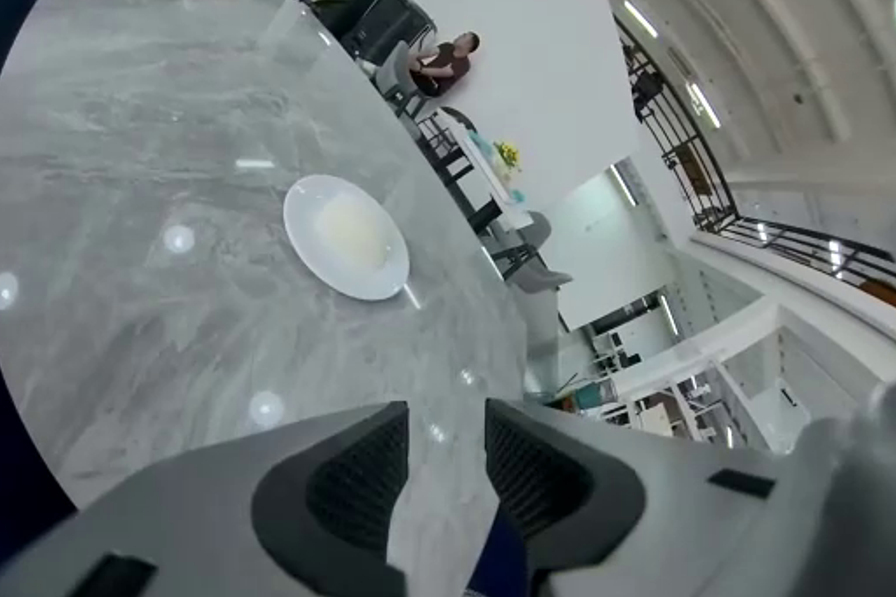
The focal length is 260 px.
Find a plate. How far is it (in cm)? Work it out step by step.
Location: (349, 233)
Edges: (292, 185), (399, 291)
Apparent size = √((399 − 292)² + (291 − 185)²) = 151 px
Real size ≈ 16.0 cm
Depth = focal length × real size ÷ apparent size = 260 × 16.0 ÷ 151 = 27.5 cm
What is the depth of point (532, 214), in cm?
218.4
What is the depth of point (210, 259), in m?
0.147
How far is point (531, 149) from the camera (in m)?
2.757
